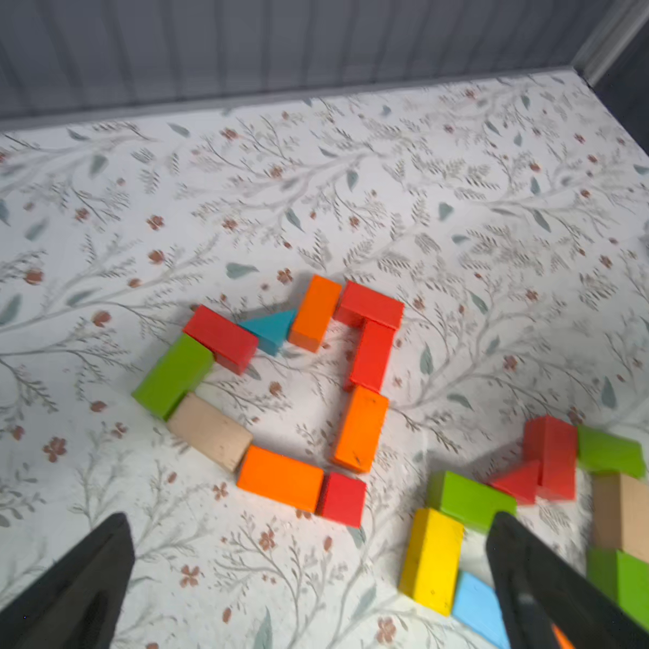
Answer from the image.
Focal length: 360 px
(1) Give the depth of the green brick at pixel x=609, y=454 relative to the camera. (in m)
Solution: 0.315 meters
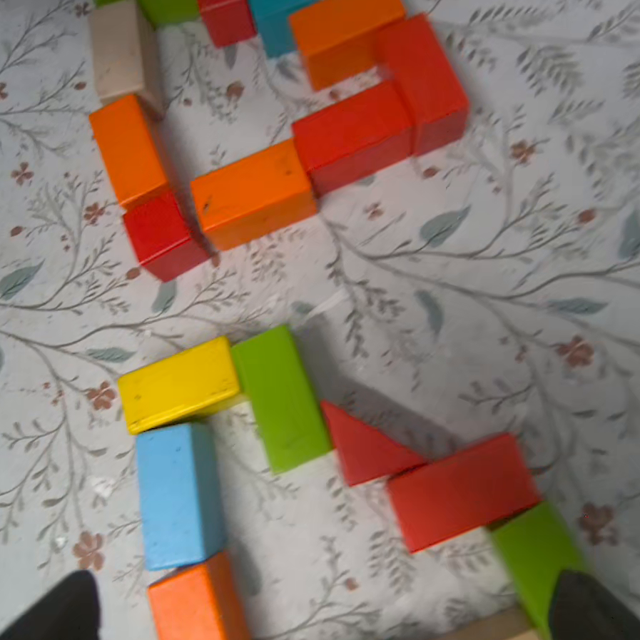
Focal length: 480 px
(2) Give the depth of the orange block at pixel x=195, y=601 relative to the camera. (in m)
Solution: 0.212 meters
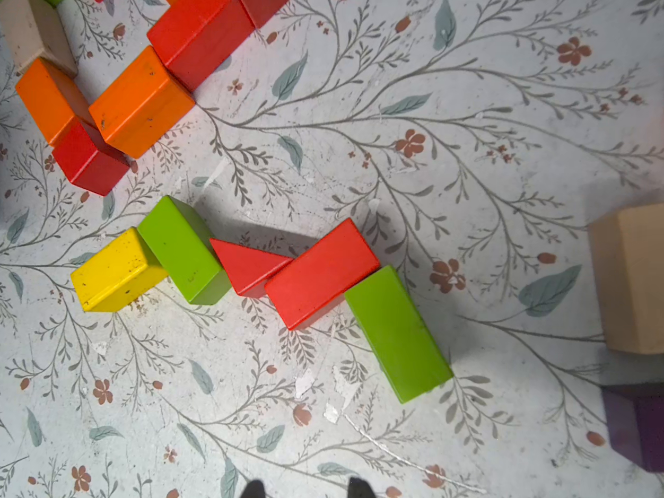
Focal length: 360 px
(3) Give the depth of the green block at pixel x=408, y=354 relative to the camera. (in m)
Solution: 0.177 meters
